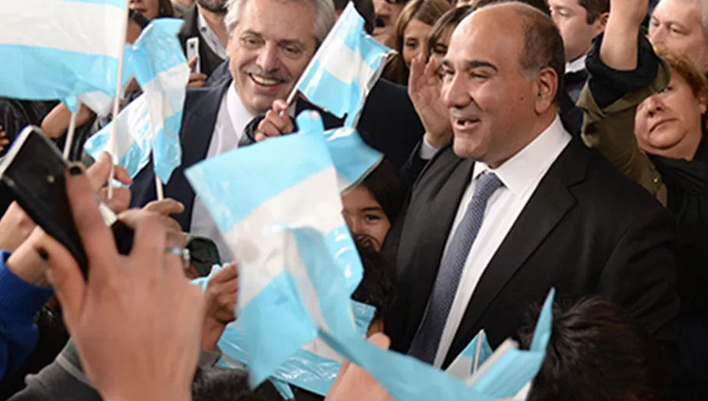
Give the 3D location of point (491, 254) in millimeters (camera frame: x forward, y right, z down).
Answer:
(2242, 317, 124)

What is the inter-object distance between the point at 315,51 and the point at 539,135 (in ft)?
3.30

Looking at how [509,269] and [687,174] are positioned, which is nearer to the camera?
[509,269]

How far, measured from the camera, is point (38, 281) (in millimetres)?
1292

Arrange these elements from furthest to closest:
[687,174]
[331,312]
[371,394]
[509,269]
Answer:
[687,174], [509,269], [371,394], [331,312]

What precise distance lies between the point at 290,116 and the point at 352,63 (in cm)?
24

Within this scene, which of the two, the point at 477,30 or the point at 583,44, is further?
the point at 583,44

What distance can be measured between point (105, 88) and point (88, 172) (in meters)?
0.18

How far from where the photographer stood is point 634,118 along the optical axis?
2.37 m

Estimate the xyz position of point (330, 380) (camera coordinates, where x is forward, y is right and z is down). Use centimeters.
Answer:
(156, -4, 29)

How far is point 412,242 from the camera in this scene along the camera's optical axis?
2406 mm

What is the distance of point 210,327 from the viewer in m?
1.58

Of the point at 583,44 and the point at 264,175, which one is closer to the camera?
the point at 264,175

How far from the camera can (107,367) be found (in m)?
0.81

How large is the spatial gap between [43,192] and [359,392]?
0.52 m

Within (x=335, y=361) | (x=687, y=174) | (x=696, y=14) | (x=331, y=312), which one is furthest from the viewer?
(x=696, y=14)

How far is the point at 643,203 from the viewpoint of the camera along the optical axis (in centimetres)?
218

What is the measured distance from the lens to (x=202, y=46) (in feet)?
15.0

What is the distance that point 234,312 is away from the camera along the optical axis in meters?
1.57

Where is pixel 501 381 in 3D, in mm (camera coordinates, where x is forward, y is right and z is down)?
(1065, 163, 200)

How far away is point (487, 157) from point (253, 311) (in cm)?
129

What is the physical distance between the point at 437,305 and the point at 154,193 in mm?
973

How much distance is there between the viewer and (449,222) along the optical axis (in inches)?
93.1
